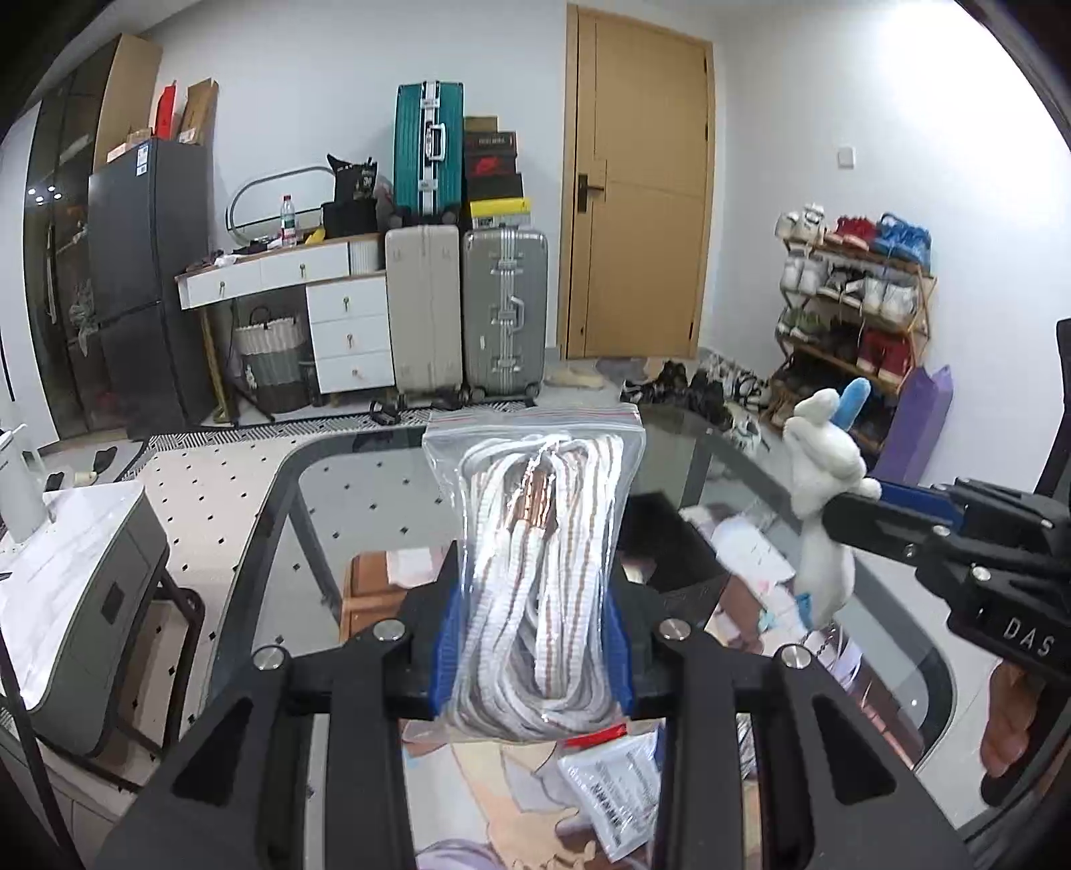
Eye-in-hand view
What is the direct line distance between the shoe rack at [851, 322] and the door at [636, 235]? Roughly is fine. Use a full sentence.
Answer:
In the real scene, the shoe rack at [851, 322] and the door at [636, 235] are separated by 1.3 m, point to point.
width of the table stand suitcases at [503, 315]? Roughly is fine. Use a full sentence.
Answer:
The breadth of the table stand suitcases at [503, 315] is about 0.3 m.
distance from camera to the table stand suitcases at [503, 315]? Roughly is fine. Use a full sentence.
Answer:
The camera sees the table stand suitcases at [503, 315] at a depth of 1.6 m.
